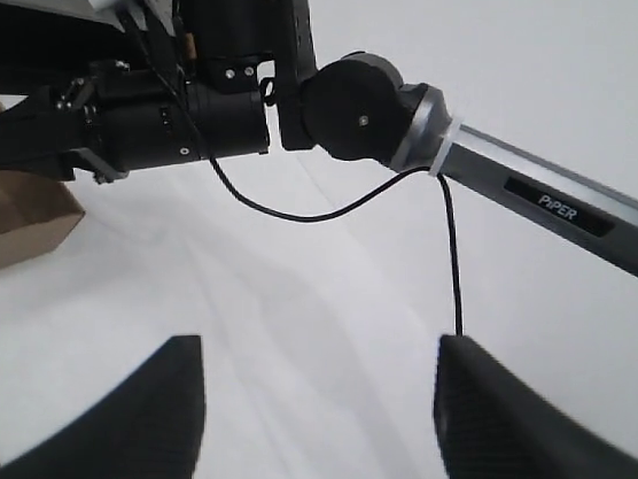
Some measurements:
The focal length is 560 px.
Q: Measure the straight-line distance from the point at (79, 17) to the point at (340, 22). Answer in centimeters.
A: approximately 35.0 centimeters
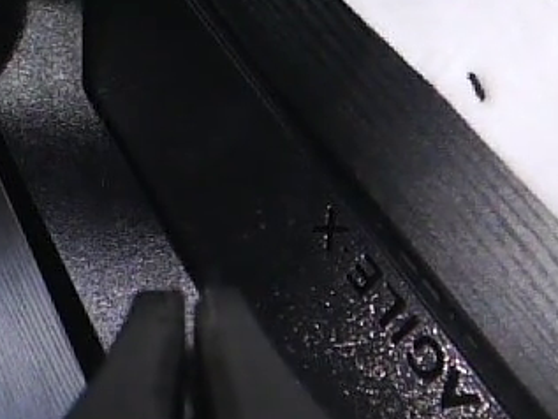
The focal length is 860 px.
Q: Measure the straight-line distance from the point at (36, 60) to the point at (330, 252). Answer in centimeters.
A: approximately 18.0 centimeters
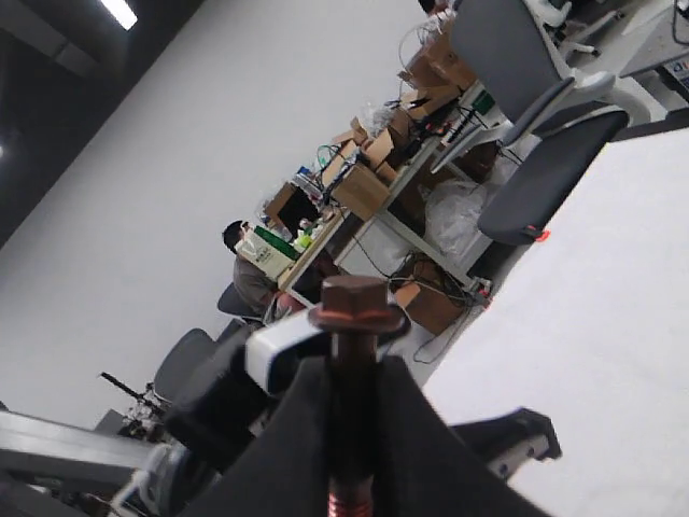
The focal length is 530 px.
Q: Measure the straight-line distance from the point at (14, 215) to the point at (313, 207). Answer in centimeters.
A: approximately 211.6 centimeters
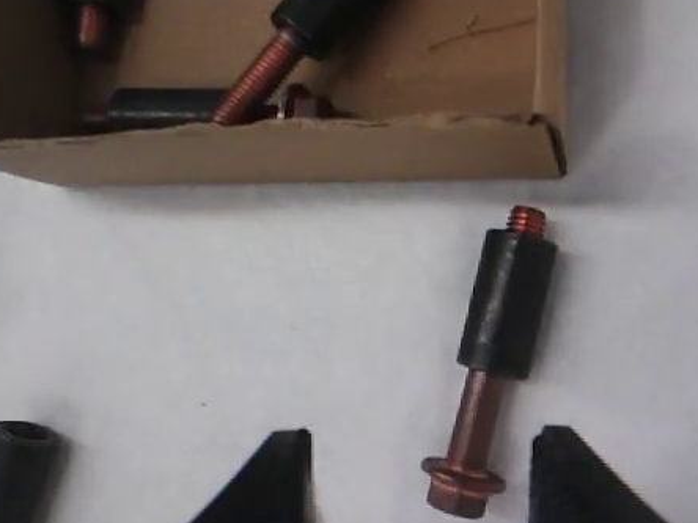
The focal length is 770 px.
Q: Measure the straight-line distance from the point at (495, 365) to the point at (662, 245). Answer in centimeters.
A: approximately 5.1 centimeters
